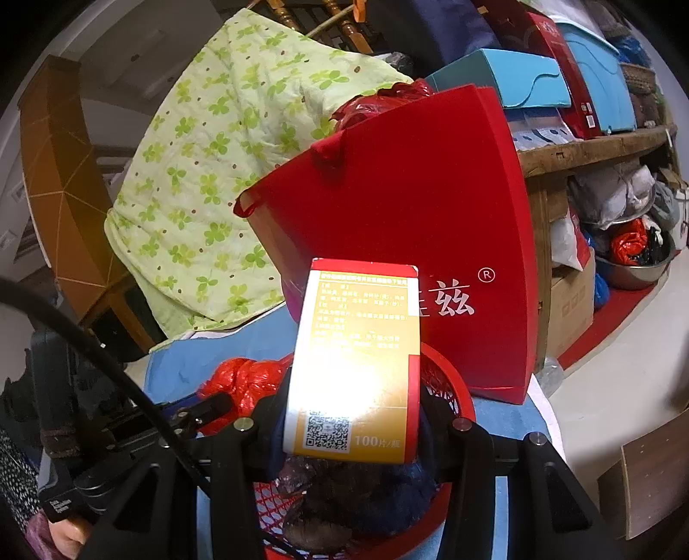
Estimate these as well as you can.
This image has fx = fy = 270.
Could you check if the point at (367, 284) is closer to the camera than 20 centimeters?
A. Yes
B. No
A
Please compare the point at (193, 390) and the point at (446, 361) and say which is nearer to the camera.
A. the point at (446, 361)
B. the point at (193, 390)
A
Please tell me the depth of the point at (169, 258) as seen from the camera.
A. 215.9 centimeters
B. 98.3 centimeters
B
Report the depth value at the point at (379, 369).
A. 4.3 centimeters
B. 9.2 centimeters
B
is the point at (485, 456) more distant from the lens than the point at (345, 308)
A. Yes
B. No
B
